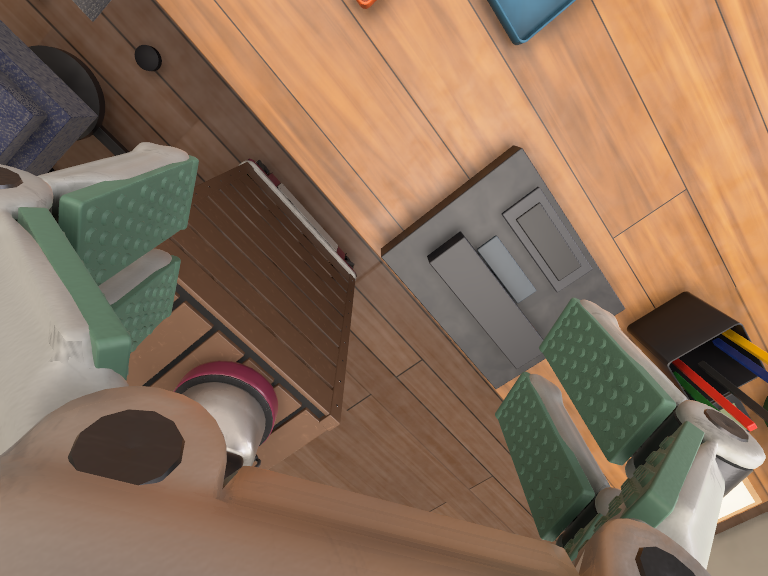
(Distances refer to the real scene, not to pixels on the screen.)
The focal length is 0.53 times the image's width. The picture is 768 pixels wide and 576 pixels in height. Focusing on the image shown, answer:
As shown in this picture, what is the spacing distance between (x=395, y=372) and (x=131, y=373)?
1171mm

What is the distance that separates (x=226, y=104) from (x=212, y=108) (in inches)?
1.88

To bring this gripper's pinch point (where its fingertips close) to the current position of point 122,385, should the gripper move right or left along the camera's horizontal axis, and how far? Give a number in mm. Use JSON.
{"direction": "left", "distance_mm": 25}

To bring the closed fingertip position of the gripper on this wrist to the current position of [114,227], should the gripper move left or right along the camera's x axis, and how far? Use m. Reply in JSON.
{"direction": "left", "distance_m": 0.048}

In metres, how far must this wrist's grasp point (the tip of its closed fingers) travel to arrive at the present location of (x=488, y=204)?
0.590

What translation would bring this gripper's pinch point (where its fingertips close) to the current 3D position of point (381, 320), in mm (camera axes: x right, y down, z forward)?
(-5, 124, 1542)

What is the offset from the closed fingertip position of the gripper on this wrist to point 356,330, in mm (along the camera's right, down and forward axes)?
(-106, 166, 1558)

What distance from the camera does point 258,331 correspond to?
29.68 inches

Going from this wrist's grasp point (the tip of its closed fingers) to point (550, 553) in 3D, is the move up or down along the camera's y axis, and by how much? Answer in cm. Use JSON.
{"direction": "down", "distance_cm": 2.4}

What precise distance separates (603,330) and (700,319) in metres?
0.787

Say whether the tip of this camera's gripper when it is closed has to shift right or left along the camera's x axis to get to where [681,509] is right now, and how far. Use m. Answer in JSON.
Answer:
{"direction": "right", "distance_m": 0.046}

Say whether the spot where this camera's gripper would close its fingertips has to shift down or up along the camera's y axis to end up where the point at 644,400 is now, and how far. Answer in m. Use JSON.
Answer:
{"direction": "down", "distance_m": 0.019}

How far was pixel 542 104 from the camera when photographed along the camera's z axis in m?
0.658

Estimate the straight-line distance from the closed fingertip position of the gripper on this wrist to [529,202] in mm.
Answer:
601

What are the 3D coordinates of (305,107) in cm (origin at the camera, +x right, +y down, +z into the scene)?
(-12.2, -28.1, 65.2)

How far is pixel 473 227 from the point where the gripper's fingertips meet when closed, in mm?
591

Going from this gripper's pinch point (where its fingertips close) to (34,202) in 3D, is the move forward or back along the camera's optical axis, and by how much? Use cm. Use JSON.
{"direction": "back", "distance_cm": 6.6}

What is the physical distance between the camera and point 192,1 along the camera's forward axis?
0.593m

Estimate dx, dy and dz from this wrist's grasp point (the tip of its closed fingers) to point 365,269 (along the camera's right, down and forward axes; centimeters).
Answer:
(-6.5, -7.5, 145.1)

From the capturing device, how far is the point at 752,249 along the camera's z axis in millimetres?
764
